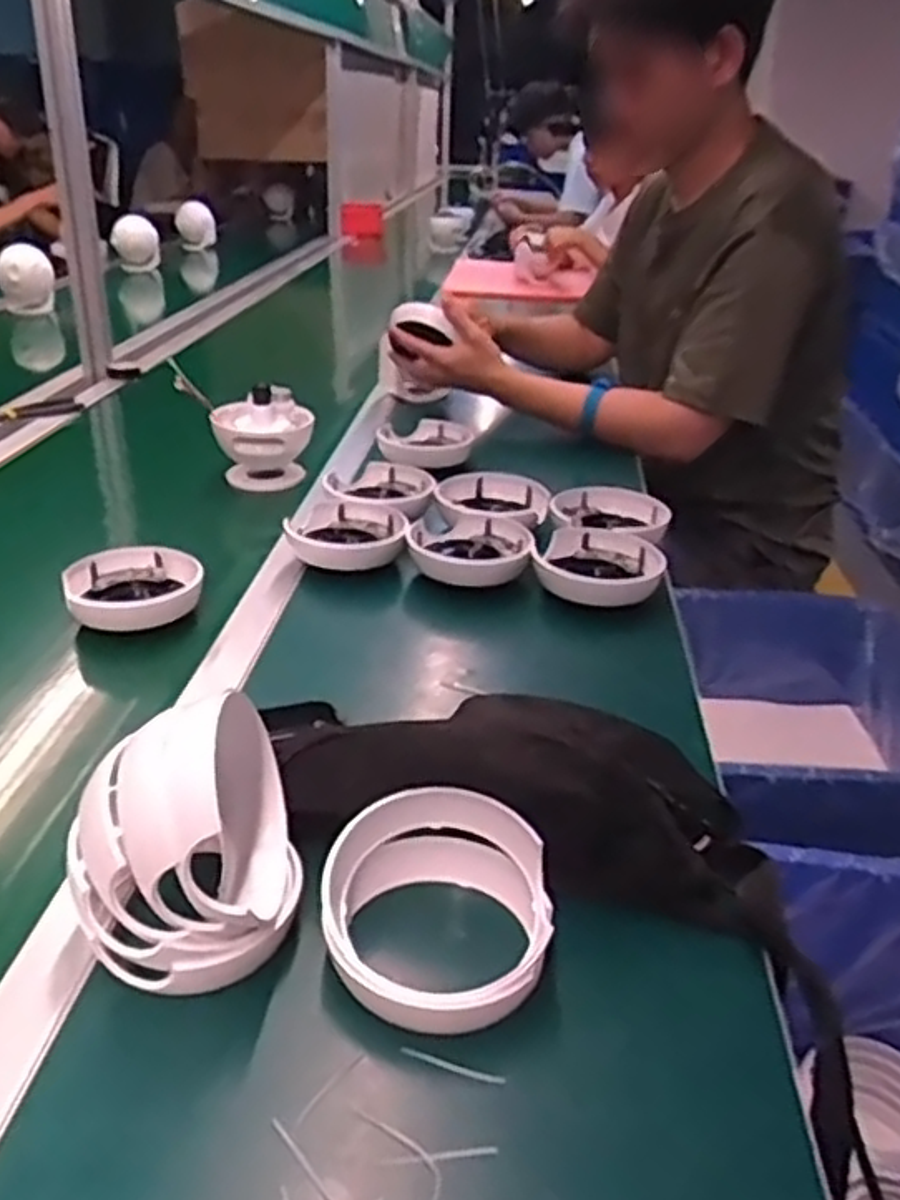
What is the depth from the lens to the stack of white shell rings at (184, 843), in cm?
49.0
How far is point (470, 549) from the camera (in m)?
0.890
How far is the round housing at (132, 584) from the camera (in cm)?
82.6
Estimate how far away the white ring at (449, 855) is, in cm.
49.8
